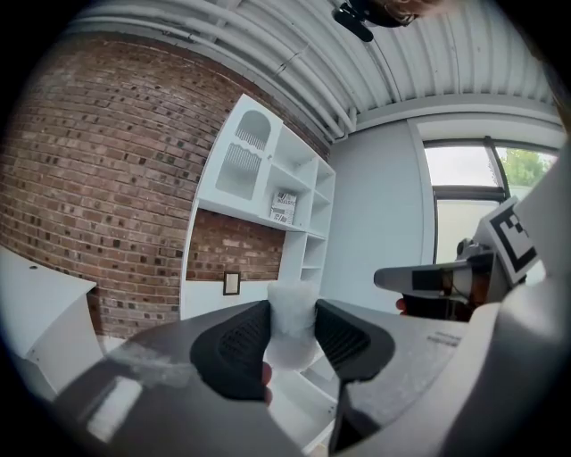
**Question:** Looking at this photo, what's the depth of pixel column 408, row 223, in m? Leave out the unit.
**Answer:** 0.921

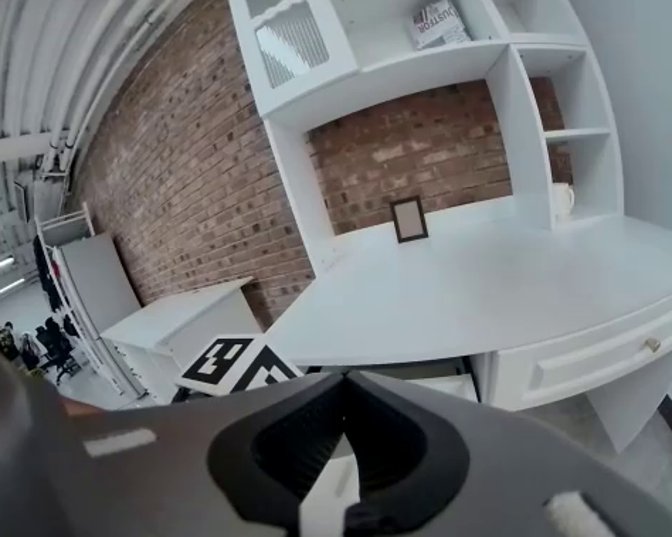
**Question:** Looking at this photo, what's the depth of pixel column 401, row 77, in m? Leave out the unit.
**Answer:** 0.459

